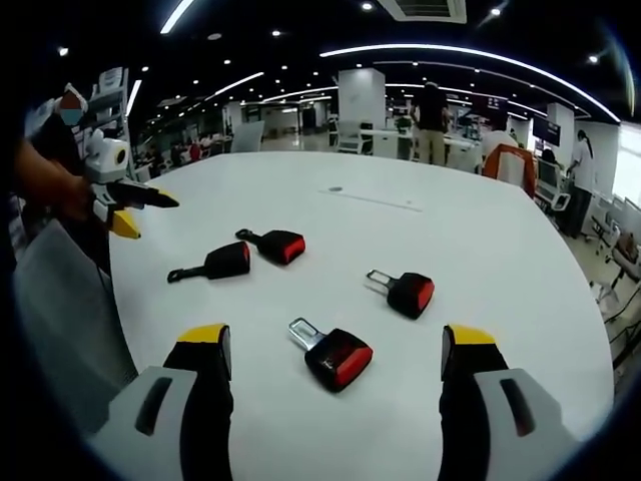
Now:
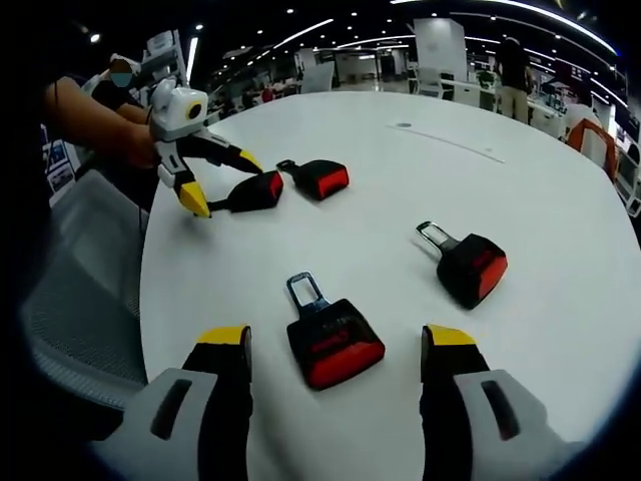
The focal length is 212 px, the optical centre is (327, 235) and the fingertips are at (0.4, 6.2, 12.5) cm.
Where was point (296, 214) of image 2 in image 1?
[269, 278]
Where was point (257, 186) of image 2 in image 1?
[232, 256]
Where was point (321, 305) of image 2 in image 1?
[320, 336]
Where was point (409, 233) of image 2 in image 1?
[361, 280]
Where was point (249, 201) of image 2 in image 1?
[225, 269]
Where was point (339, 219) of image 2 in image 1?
[304, 278]
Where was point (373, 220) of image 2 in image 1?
[332, 275]
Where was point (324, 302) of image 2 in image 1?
[321, 334]
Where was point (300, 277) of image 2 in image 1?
[297, 321]
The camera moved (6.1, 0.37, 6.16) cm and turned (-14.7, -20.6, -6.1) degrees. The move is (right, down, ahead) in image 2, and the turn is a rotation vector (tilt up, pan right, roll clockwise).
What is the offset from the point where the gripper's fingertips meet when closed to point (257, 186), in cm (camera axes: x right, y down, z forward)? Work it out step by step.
Same point in image 1: (232, 256)
Lens distortion: too large to triangulate
Estimated depth: about 25.6 cm
Right of the camera: about -8.9 cm
Down from the camera: about -6.2 cm
From the fingertips = (right, down, depth) - fingertips = (-8.9, -6.2, 25.6) - (0.4, 6.2, 12.5) = (-9.3, -12.4, 13.1) cm
Between the fingers? no
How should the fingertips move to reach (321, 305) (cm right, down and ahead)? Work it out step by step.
Same point in image 1: (320, 336)
Lens distortion: small
Without the rotation = (320, 336) rotated by (14.7, 20.6, 6.1) degrees = (389, 281)
Shift in x = 389 - 321 = 68 px
Pixels from centre = 389 - 327 = 62 px
Depth = (focal length * move right - pixels from centre * move ahead) / shift = (212 * 6.1 - 62 * 6.16) / 68 = (1293.2 - 381.92) / 68 = 911.28 / 68 = 13.4 cm
Right of the camera: about -0.4 cm
Down from the camera: about 4.6 cm
From the fingertips = (right, down, depth) - fingertips = (-0.4, 4.6, 13.4) - (0.4, 6.2, 12.5) = (-0.8, -1.6, 0.9) cm
Between the fingers? maybe
